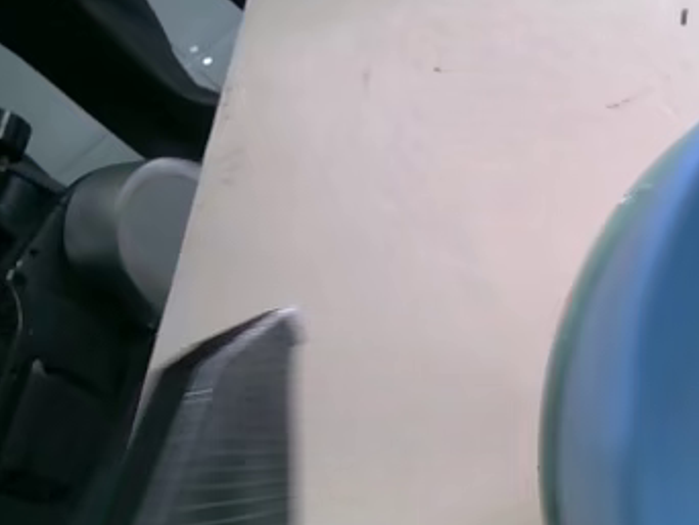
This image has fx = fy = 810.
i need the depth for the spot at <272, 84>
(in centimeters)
Depth: 25.6 cm.
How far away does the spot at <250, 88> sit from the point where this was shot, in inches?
Roughly 10.2 in.
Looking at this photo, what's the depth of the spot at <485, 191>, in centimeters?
That's 21.5 cm.
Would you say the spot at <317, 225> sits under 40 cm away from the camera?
Yes.
